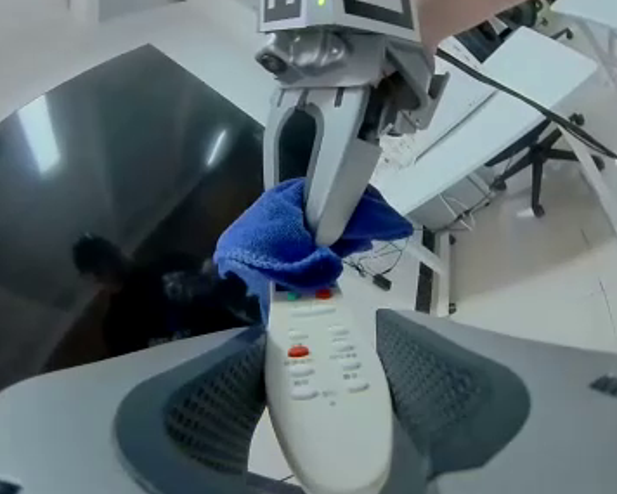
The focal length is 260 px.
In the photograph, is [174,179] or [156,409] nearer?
[156,409]

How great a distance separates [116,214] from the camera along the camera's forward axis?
0.399 meters

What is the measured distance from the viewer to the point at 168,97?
0.506 m

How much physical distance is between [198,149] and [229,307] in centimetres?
33.2

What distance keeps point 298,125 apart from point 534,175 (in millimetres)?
1542

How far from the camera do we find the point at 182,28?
131.9 cm

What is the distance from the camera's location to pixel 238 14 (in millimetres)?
1455

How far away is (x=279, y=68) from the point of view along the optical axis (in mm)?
121

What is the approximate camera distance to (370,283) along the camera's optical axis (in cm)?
130.7

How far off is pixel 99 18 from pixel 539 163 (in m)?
2.793

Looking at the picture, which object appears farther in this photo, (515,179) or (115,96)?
(515,179)

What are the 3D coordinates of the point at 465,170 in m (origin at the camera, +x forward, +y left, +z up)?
(0.636, -0.440, 0.198)

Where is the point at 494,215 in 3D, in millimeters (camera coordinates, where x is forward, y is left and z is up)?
(1369, -1123, 145)

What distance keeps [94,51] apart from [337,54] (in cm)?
176.8

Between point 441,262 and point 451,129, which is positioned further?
point 441,262

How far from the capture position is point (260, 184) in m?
0.565

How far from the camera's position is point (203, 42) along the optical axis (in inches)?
54.03

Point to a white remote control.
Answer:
[319, 408]

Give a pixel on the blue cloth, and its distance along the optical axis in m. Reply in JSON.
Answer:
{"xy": [281, 238], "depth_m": 0.132}
